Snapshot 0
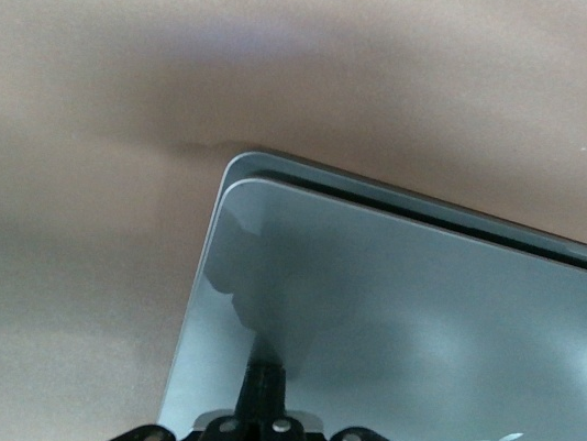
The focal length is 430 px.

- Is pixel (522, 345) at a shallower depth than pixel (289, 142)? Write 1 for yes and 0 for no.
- 0
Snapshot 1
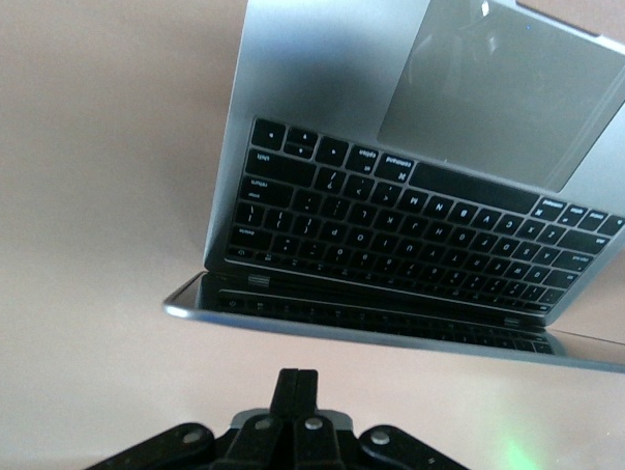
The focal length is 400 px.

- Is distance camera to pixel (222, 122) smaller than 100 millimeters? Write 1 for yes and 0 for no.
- 0
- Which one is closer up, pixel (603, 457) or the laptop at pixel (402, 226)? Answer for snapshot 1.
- Of pixel (603, 457) and the laptop at pixel (402, 226), the shallower in depth is the laptop at pixel (402, 226).
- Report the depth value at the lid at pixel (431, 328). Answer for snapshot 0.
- The lid at pixel (431, 328) has a depth from the camera of 164 millimeters.
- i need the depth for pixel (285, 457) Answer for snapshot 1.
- The camera depth at pixel (285, 457) is 122 millimeters.
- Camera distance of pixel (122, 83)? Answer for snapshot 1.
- Relative to the camera, pixel (122, 83) sits at a depth of 213 millimeters.
